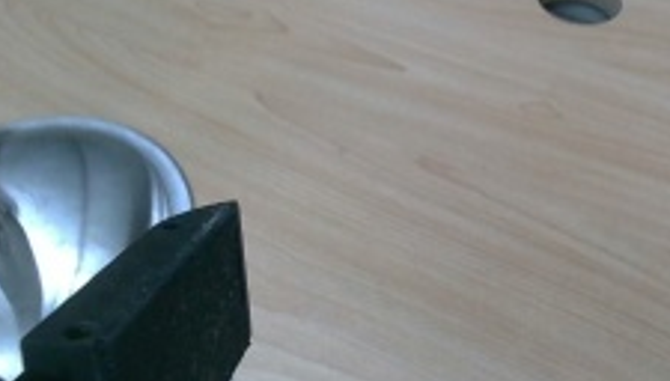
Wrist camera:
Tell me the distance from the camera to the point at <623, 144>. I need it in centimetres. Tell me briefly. Depth: 28.8cm.
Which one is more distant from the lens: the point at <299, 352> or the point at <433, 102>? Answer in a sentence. I think the point at <433, 102>.
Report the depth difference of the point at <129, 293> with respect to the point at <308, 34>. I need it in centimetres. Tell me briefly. Close to -28.5cm.
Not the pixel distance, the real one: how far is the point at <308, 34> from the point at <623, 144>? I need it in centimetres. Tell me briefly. roughly 17.8cm
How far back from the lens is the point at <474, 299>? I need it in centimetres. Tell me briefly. Somewhere near 24.6cm.
